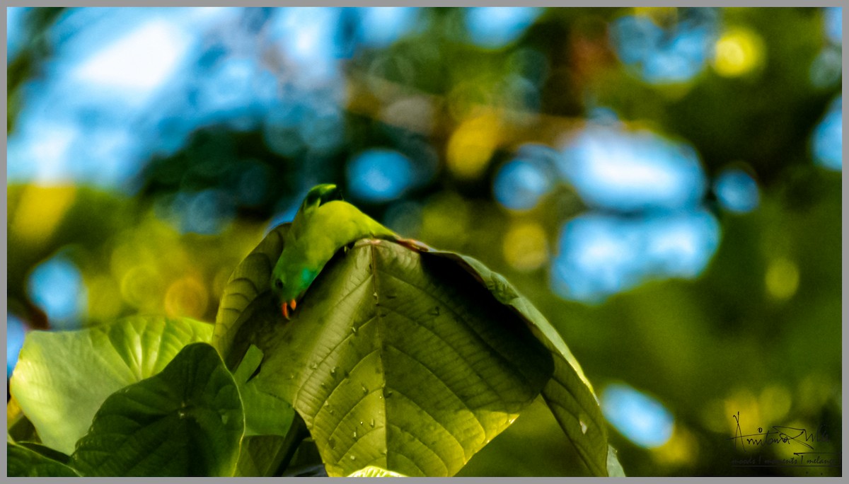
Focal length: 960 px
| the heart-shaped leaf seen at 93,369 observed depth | 0.734 m |
